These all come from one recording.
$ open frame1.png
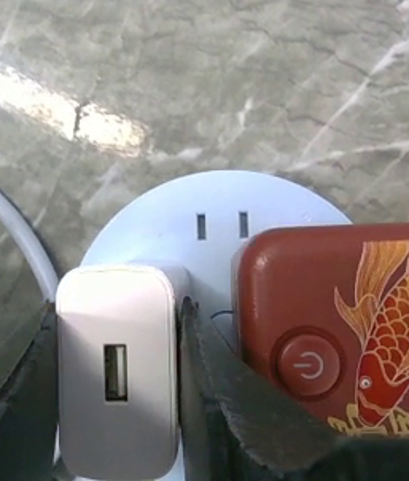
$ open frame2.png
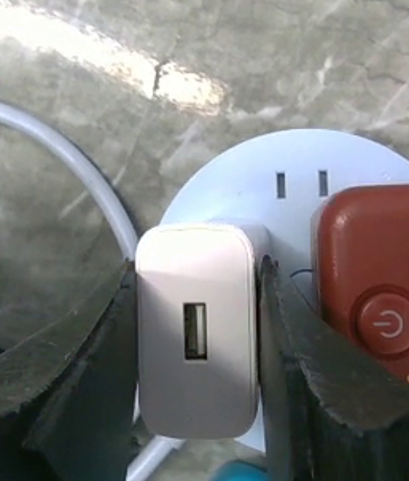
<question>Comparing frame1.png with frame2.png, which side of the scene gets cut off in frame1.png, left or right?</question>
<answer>Left.</answer>
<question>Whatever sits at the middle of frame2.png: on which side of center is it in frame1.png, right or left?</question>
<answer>Left.</answer>
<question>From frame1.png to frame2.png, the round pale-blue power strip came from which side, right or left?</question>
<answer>Left.</answer>
